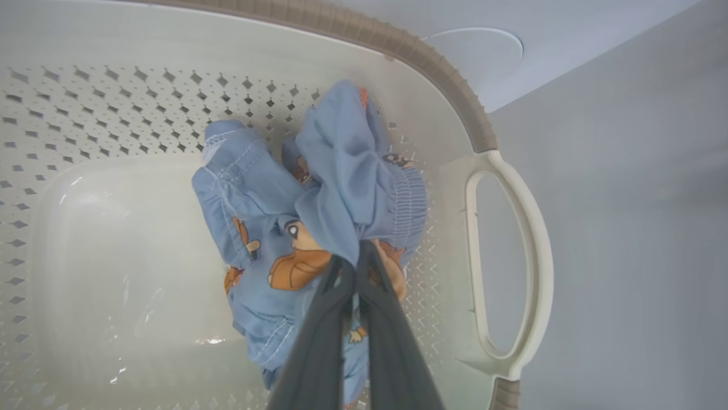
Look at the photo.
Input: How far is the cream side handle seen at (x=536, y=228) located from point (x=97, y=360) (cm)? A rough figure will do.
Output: 27 centimeters.
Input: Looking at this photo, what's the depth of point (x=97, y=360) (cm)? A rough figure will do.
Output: 19 centimeters.
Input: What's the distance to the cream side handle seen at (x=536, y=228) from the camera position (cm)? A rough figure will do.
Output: 10 centimeters.
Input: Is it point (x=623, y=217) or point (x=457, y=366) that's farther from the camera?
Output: Point (x=623, y=217).
